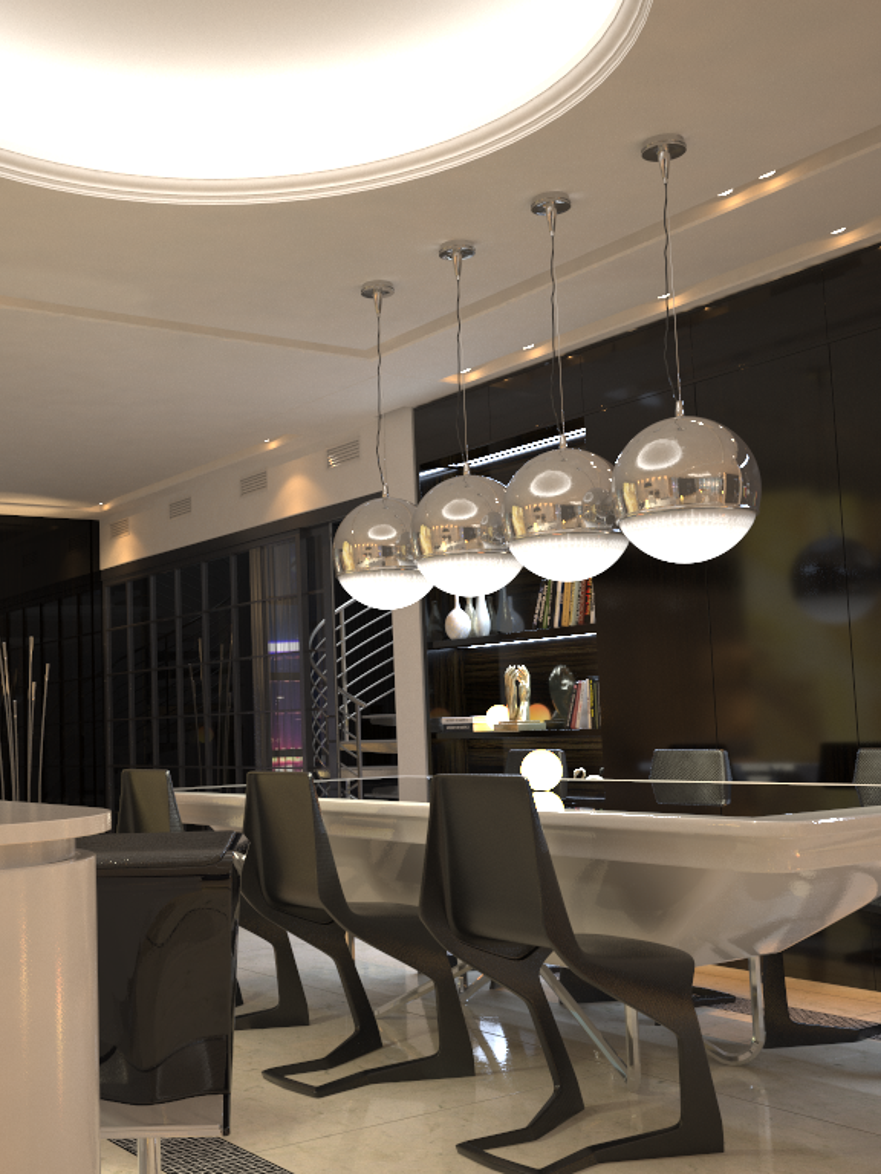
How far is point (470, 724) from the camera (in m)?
6.753
